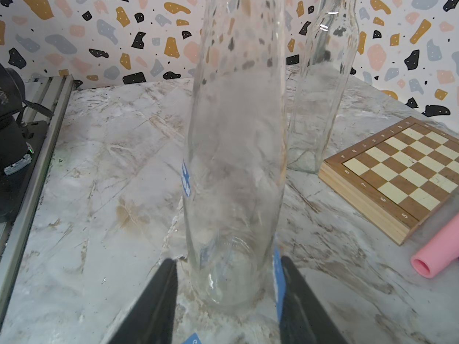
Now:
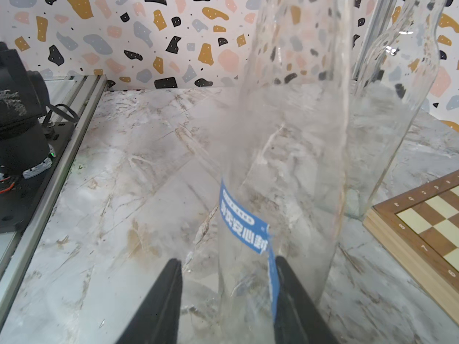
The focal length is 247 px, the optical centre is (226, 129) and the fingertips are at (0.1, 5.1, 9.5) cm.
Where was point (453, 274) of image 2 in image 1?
[384, 199]
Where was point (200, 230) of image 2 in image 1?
[181, 198]
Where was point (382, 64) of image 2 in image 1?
[327, 45]
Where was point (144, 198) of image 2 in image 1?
[128, 179]
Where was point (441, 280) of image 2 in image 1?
[375, 205]
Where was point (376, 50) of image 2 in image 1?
[315, 29]
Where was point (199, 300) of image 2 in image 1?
[186, 251]
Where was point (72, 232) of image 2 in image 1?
[63, 215]
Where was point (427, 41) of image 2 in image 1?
[350, 19]
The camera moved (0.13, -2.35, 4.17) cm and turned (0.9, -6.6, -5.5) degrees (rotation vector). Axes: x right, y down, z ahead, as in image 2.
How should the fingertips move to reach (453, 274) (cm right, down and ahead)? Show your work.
Match in image 1: (384, 199)
Lens distortion: small, but non-square pixels can throw off triangulation
Estimated depth ≈ 23.0 cm
Right of the camera ≈ 21.2 cm
Down from the camera ≈ 12.6 cm
From the fingertips = (right, down, depth) − fingertips = (21.2, 12.6, 23.0) − (0.1, 5.1, 9.5) = (21.1, 7.5, 13.5) cm
Would closing now pinch that exact spot? no
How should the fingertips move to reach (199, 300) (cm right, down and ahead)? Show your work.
Match in image 1: (186, 251)
Lens distortion: small
Corrected for the turn = (186, 251) rotated by (-0.9, 6.6, 5.5) degrees = (203, 251)
Disparity in y = 251 − 300 = -49 px
Pixels from centre = 251 − 129 = 122 px
Depth = (focal length × move down − pixels from centre × move ahead) ÷ disparity = (247 × (-2.35) − 122 × 4.17) ÷ (-49) = (-580.45 − 508.74) ÷ (-49) = -1089.19 ÷ (-49) = 22.2 cm
Right of the camera ≈ -2.5 cm
Down from the camera ≈ 14.3 cm
From the fingertips = (right, down, depth) − fingertips = (-2.5, 14.3, 22.2) − (0.1, 5.1, 9.5) = (-2.6, 9.2, 12.7) cm
Would closing now pinch that exact spot? no
